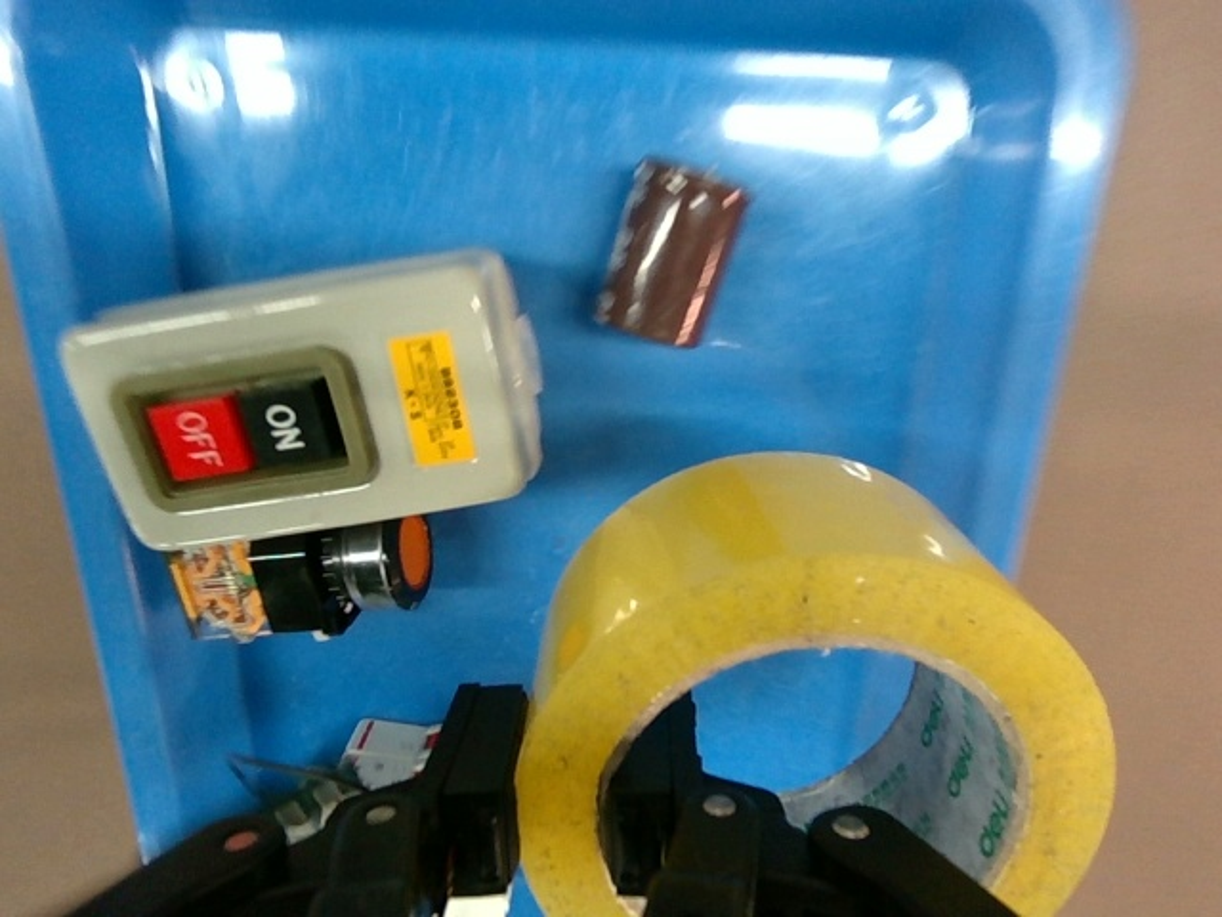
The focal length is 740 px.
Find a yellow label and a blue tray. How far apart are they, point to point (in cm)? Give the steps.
Yellow label: at (426, 371), depth ≈ 16.6 cm
Blue tray: at (919, 148), depth ≈ 19.8 cm
Difference across the image ≈ 14.0 cm
Depth difference = 19.8 − 16.6 = 3.2 cm
Distance = √(difference across the image² + depth difference²) = √(14.0² + 3.2²) = 14.4 cm
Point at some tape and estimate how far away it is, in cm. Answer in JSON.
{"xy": [745, 558], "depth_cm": 10.7}
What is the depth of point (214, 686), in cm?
23.8
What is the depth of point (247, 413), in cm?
16.5
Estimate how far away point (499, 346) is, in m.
0.171
